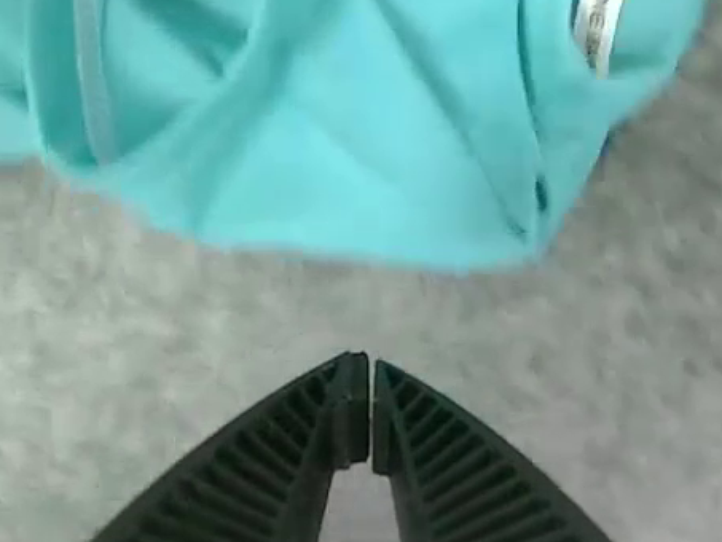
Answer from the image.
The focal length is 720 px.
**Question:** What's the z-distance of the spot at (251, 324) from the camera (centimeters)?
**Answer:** The camera is 20.8 cm from the spot at (251, 324).

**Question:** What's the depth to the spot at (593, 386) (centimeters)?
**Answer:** It's 21.1 cm away.

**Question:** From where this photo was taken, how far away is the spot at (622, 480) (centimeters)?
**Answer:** Depth: 22.0 cm.

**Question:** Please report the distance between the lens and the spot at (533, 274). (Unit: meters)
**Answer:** Somewhere near 0.201 m.

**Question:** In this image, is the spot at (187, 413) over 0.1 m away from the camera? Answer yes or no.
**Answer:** yes

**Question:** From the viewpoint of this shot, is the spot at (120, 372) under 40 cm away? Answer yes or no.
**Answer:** yes

